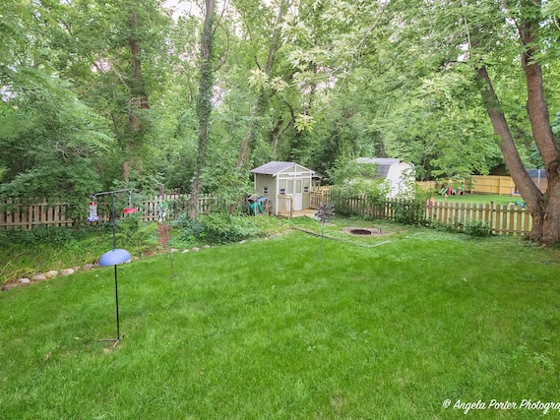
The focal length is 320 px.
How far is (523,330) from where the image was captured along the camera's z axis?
3.30 metres

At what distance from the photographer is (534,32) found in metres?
4.62

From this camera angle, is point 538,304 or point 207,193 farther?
point 207,193

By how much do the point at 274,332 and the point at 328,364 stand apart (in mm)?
718

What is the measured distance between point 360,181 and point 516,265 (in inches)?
269

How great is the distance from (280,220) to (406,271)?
5.80 meters

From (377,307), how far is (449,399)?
1562 millimetres

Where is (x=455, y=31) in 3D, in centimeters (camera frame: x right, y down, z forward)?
(259, -264, 487)

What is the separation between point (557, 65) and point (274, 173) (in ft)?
26.1

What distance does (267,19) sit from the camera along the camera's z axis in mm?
12616

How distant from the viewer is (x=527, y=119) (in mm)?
9424

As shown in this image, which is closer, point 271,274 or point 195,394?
point 195,394

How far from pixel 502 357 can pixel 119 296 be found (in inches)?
167

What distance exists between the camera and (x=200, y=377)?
255 cm

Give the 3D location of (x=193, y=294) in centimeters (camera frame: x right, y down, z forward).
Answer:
(-117, 114, 432)

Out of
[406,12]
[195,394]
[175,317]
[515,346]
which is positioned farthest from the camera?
[406,12]

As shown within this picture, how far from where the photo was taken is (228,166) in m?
8.86

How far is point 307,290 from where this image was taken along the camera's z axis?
14.7 ft

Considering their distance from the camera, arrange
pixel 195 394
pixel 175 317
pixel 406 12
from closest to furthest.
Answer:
pixel 195 394 < pixel 175 317 < pixel 406 12

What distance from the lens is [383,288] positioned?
4504 millimetres

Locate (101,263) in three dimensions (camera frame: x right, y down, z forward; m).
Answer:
(-1.58, 0.47, 2.82)

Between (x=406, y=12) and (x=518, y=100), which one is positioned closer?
(x=406, y=12)

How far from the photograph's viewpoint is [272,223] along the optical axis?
9.88 meters
